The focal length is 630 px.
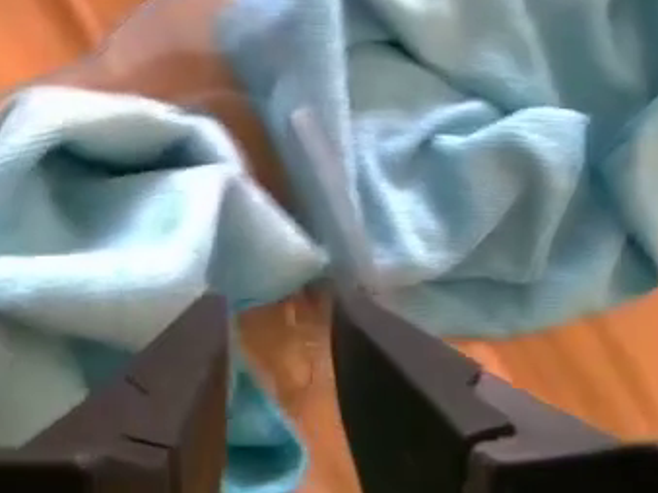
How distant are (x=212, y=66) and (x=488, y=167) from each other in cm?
13.2

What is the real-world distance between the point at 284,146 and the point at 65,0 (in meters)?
0.13

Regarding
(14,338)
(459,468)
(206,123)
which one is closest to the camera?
(459,468)

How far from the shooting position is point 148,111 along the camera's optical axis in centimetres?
18.5

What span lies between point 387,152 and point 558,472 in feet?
0.76

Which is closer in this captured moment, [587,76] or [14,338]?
[14,338]

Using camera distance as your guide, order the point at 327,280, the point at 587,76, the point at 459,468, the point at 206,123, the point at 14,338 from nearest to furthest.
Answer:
the point at 459,468
the point at 14,338
the point at 206,123
the point at 327,280
the point at 587,76

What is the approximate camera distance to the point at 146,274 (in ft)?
0.52

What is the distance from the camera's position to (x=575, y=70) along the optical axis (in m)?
0.30

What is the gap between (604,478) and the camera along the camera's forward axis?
0.05 metres

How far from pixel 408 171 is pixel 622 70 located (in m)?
0.11

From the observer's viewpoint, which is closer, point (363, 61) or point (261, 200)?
point (261, 200)

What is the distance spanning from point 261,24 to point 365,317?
0.19m

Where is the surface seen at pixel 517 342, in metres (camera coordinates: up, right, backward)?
(-0.044, 0.084, -0.309)

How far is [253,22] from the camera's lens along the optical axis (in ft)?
0.84

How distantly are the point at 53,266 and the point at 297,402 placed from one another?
0.17 m

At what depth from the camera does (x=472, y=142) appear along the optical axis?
0.889 feet

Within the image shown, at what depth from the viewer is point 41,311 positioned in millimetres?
148

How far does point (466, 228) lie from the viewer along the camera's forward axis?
0.27m

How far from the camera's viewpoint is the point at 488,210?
0.27m

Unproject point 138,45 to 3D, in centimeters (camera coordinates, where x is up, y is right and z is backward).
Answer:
(9.6, -9.1, -28.8)

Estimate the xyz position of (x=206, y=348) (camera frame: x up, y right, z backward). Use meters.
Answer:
(-0.013, -0.016, -0.082)

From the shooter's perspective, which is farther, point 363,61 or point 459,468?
point 363,61
